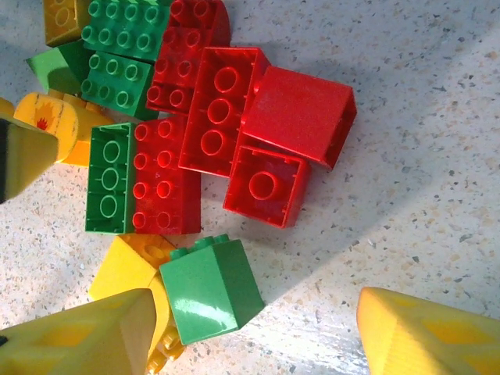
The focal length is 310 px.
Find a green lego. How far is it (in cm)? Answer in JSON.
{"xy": [214, 297], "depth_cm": 13.5}
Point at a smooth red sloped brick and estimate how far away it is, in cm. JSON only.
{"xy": [302, 113], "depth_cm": 12.5}
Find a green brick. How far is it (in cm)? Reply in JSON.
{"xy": [112, 171], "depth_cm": 17.9}
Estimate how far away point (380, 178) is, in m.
0.141
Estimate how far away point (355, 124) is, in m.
0.147
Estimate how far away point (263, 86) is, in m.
0.132
